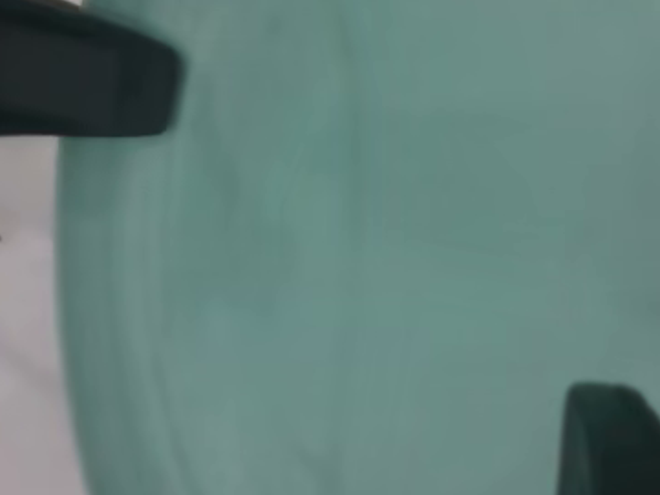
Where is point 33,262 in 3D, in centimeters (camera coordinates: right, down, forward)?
(-11.6, 0.6, 43.3)

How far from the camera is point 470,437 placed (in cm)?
29.5

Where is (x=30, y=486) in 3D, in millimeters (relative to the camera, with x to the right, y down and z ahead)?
(-108, 86, 405)

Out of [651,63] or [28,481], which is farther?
[28,481]

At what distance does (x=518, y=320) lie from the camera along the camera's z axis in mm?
294

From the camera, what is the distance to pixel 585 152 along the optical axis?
294 millimetres

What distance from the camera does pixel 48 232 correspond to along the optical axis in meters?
0.432

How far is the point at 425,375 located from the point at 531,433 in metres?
0.033

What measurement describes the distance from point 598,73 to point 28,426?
244 mm

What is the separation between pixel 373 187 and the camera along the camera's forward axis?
1.064ft

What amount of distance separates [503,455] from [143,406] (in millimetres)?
123

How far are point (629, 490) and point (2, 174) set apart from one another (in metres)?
0.394

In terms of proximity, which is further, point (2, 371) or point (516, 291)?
point (2, 371)

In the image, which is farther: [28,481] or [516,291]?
[28,481]

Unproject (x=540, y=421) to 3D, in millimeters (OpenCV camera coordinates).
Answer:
(53, 44, 288)

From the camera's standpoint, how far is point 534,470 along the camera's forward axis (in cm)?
28.5

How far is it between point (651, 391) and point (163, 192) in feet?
0.562

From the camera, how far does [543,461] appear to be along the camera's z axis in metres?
0.285

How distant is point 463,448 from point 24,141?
0.810 ft

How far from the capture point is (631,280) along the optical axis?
282mm

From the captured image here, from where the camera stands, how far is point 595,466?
107 mm
